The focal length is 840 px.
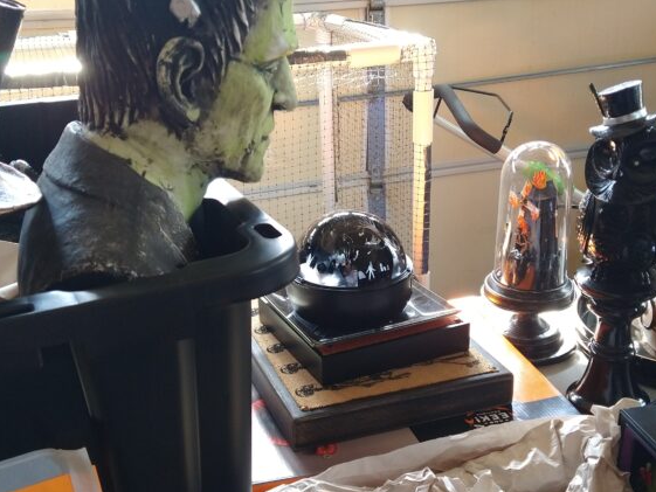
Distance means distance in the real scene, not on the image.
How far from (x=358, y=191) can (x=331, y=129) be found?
1.60 ft

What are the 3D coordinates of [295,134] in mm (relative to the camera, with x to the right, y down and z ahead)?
(-88, -301, 2329)

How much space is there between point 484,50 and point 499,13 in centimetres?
11

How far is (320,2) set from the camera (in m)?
2.22

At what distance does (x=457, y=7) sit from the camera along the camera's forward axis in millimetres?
2383

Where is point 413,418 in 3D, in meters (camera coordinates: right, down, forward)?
(0.09, 0.18, 0.88)

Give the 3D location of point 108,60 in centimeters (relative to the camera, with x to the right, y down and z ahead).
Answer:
(-15, -13, 59)

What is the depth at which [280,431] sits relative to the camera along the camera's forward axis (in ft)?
2.88

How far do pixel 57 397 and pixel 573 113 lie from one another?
7.78 feet

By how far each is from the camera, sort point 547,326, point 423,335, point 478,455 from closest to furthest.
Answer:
point 478,455 < point 423,335 < point 547,326

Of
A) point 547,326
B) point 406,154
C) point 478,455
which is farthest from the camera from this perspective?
point 406,154

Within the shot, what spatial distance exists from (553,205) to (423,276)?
272mm

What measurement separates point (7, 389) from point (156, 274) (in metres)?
0.12

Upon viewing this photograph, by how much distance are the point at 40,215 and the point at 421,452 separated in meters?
0.39

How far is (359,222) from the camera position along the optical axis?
91 cm

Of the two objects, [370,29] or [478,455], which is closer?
[478,455]

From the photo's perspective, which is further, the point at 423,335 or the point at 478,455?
the point at 423,335

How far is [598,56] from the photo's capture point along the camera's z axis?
8.55ft

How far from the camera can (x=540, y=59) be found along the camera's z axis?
254 centimetres

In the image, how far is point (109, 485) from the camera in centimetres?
53

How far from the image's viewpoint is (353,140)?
237 centimetres

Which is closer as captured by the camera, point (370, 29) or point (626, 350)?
point (626, 350)

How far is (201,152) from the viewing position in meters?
0.63
